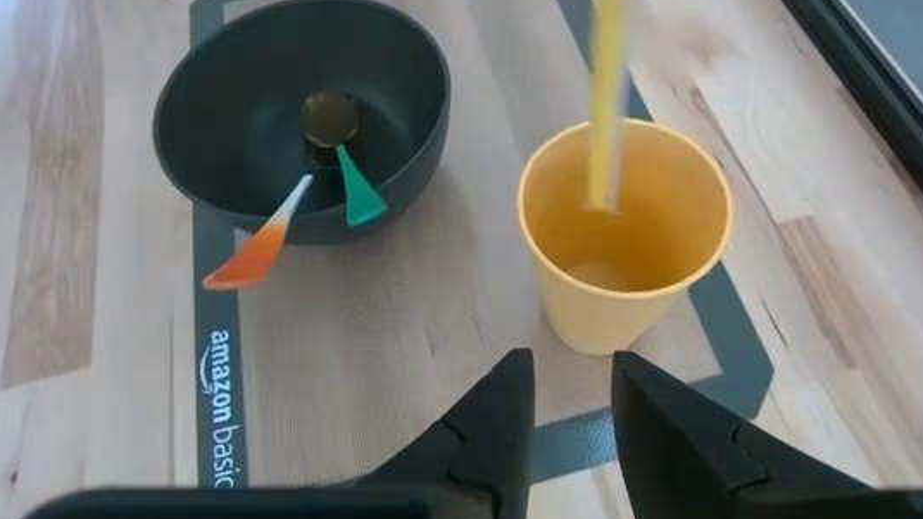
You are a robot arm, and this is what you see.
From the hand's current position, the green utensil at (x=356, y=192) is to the left.
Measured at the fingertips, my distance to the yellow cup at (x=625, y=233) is 18.2 cm.
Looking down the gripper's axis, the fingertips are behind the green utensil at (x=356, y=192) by 14.6 cm.
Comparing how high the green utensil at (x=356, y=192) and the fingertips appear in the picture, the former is higher.
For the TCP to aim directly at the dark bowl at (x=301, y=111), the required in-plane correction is 14.4 cm to the left and 3.2 cm up.
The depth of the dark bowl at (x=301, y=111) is 33.4 cm.
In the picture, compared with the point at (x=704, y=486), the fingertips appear higher.
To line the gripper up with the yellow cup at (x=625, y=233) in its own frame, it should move 4.0 cm to the right and 2.2 cm down.
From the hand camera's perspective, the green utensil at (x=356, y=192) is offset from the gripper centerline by 0.5 cm up.
